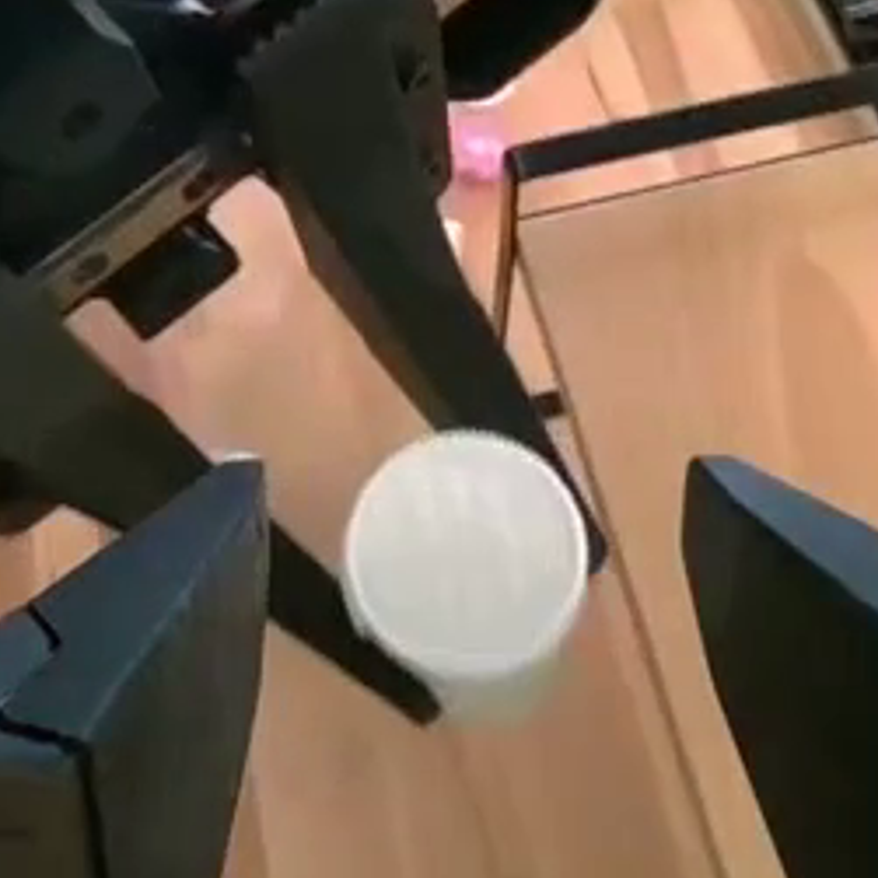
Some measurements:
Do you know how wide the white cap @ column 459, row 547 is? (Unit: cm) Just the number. 2.6
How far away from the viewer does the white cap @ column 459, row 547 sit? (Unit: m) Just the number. 0.120
